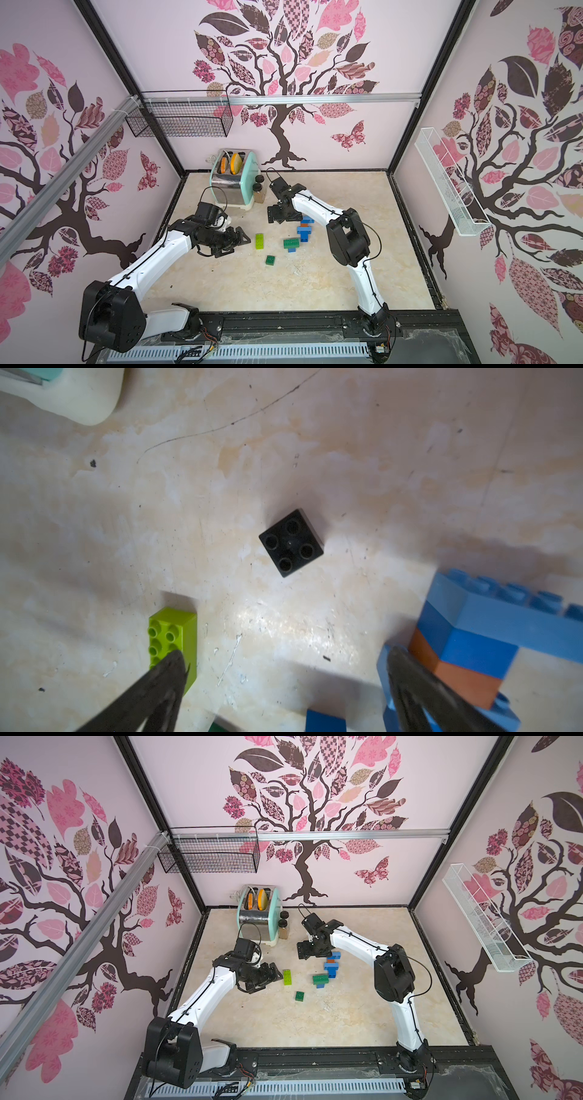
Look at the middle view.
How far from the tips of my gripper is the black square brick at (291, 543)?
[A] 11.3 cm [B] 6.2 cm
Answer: [B]
